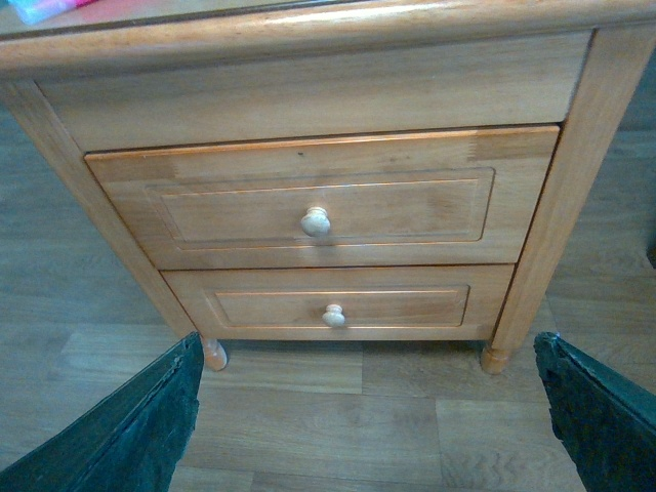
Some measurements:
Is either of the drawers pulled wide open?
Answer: No, neither is pulled open.
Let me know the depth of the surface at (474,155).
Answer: 305 mm
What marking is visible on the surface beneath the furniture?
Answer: It shows a wood-grain pattern divided into planks by thin seams.
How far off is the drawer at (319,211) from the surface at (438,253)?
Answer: 123 mm
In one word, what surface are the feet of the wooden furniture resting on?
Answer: Floor
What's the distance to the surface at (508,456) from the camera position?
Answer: 510 mm
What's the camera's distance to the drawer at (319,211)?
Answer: 352 mm
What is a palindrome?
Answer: A palindrome is a word or phrase that reads the same forwards and backwards.
